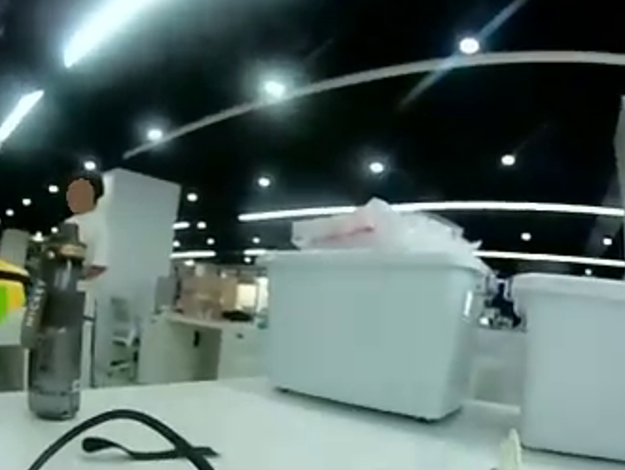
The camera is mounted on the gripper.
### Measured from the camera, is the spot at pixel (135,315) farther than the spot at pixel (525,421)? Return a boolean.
true

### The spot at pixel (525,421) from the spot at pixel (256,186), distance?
roughly 5.36 m

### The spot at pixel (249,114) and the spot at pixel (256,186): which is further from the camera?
It would be the spot at pixel (256,186).

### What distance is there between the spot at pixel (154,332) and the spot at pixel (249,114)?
Estimated: 2.44 m.

